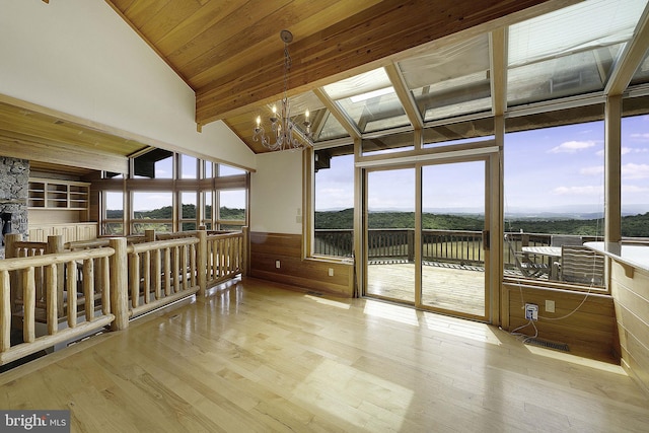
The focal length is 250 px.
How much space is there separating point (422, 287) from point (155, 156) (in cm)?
756

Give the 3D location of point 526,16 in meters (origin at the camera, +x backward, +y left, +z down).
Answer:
(-1.64, -1.34, -1.32)

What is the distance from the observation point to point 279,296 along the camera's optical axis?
379 centimetres

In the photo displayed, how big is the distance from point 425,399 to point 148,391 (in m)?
1.93

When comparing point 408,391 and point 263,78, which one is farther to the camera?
point 263,78

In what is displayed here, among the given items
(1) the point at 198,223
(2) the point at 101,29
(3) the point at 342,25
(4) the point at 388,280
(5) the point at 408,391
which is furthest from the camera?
(1) the point at 198,223

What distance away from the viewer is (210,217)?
6262 millimetres

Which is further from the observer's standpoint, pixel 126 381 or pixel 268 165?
pixel 268 165

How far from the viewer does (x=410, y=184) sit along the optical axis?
3.51m

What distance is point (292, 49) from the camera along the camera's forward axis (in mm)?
2670

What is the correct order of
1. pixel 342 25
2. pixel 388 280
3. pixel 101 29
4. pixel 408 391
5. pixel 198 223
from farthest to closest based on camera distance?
pixel 198 223, pixel 388 280, pixel 101 29, pixel 342 25, pixel 408 391

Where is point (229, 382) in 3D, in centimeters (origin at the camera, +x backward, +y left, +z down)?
(-184, 70, 124)

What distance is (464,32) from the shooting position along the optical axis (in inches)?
71.2

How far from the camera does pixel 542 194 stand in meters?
2.74

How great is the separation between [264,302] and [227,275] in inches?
53.1

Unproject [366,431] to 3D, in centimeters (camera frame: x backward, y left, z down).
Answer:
(-144, -25, 125)

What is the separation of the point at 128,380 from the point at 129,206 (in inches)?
278

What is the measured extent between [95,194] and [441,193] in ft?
31.2

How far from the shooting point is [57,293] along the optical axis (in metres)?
2.48

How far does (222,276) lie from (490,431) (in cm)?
405

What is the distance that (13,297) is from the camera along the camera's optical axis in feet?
9.37

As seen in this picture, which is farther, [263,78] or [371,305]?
[371,305]

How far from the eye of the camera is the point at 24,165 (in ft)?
17.9
